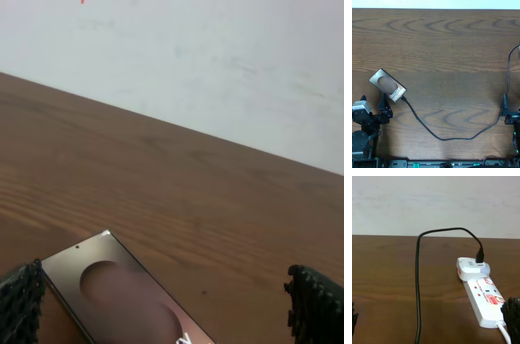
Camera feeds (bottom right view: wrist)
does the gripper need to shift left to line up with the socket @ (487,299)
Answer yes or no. no
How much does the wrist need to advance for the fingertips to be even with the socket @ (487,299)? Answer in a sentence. The approach depth from the fingertips to the socket @ (487,299) is about 6.5 inches.
